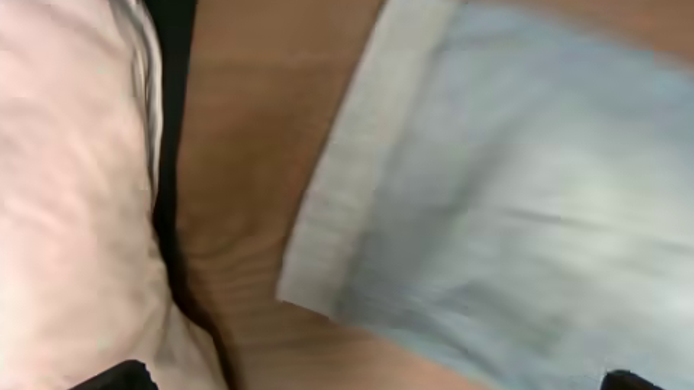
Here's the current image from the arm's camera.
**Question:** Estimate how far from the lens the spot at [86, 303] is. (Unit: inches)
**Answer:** 10.0 inches.

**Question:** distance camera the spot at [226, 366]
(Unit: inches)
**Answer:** 11.6 inches.

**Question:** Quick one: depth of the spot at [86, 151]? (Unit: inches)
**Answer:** 9.6 inches.

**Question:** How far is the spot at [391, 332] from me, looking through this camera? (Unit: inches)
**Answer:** 11.3 inches.

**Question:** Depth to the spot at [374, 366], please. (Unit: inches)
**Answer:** 11.4 inches.

